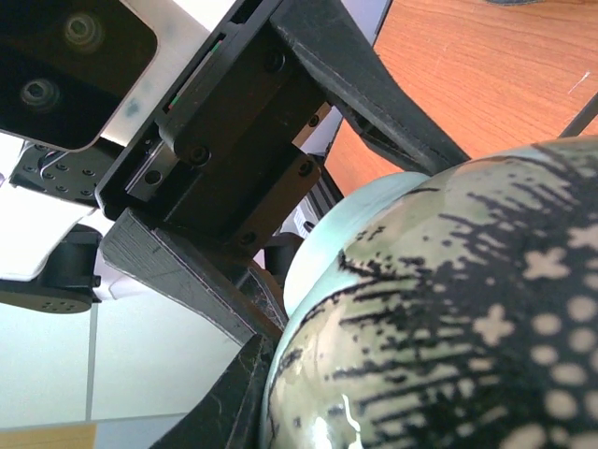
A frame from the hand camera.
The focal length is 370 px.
Q1. Compare the spot at pixel (211, 356) with the spot at pixel (420, 159): which one is closer to the camera? Return JSON.
A1. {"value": "spot at pixel (420, 159)"}

